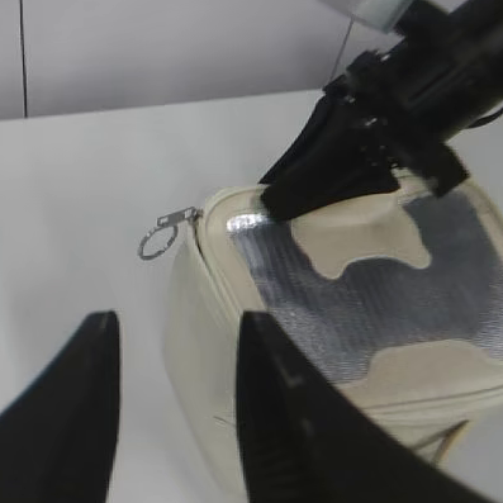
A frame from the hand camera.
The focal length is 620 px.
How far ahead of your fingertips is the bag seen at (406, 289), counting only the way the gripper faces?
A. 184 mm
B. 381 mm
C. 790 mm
A
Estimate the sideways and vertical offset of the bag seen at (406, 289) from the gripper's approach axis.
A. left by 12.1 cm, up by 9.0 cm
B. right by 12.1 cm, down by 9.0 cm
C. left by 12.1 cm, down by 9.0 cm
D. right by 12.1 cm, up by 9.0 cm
B
